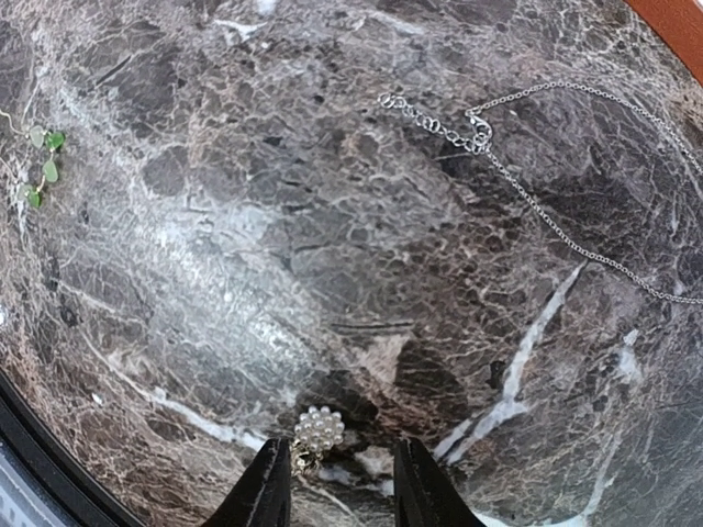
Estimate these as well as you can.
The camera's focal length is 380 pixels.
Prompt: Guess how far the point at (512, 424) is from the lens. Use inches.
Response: 3.8 in

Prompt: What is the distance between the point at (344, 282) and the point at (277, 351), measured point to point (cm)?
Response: 2.8 cm

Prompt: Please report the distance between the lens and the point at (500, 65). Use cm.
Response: 9.1 cm

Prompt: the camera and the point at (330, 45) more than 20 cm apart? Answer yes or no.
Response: no

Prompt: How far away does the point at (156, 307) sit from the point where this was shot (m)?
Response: 0.108 m

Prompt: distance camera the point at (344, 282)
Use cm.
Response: 10.1 cm

